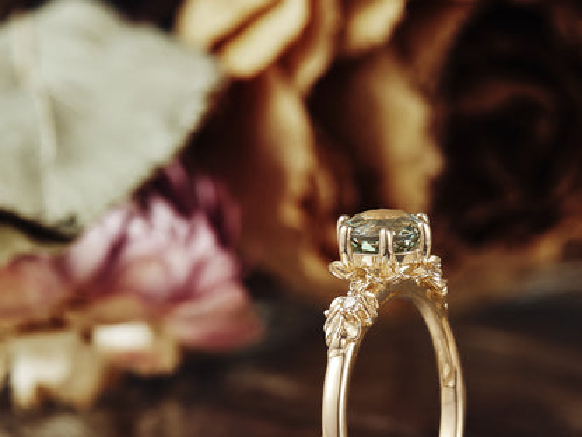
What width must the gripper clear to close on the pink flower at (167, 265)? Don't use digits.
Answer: two centimetres
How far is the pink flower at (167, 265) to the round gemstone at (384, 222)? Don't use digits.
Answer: six centimetres
